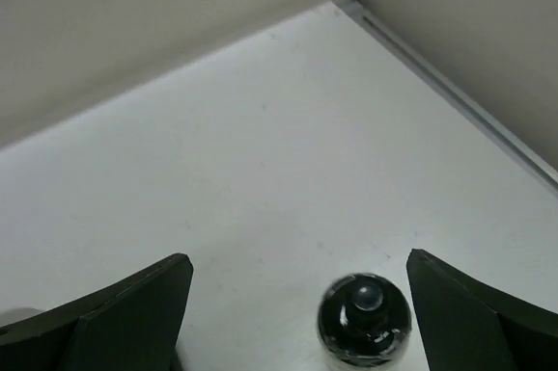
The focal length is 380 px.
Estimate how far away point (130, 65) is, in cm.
52.2
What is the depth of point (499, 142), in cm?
42.7
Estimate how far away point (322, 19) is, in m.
0.560
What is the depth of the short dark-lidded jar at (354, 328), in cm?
22.6
